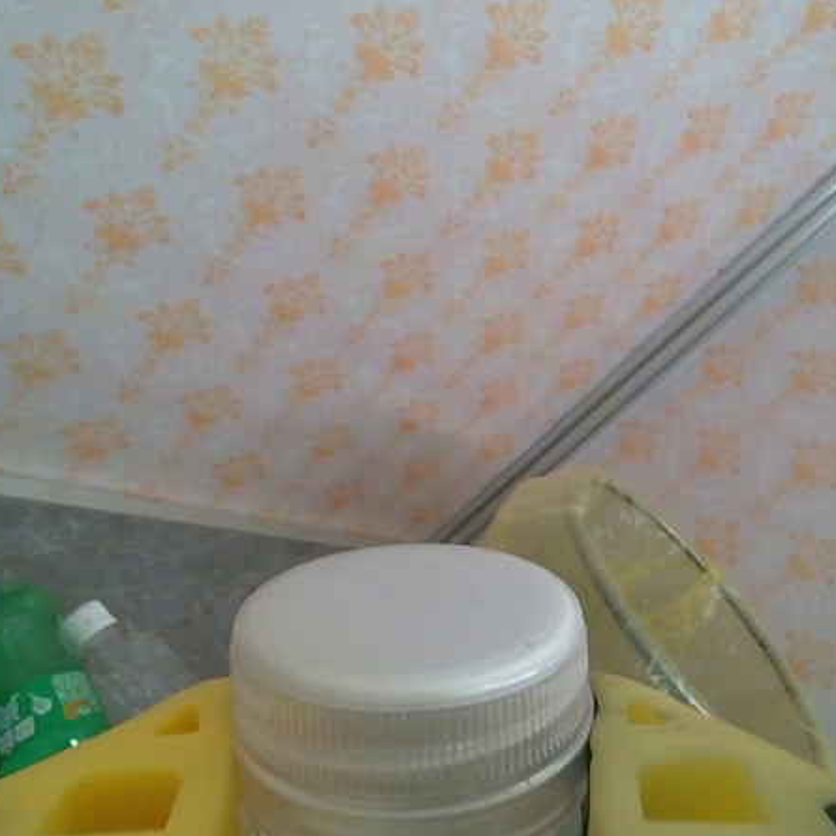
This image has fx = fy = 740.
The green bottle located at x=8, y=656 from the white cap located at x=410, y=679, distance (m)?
0.421
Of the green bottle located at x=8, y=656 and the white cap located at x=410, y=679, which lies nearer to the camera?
white cap
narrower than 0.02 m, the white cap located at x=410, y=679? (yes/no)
no
